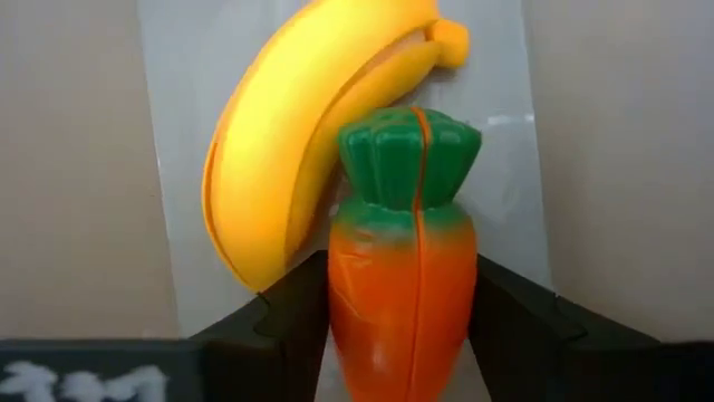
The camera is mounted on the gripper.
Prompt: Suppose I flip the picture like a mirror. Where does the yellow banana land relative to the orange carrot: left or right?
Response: right

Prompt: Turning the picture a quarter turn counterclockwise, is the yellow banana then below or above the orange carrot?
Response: below

